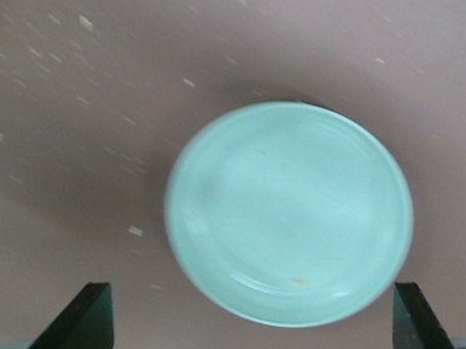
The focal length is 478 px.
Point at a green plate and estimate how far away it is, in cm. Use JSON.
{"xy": [289, 213], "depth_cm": 40.9}
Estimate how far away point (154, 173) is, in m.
0.419
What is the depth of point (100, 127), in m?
0.413
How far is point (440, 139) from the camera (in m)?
0.392
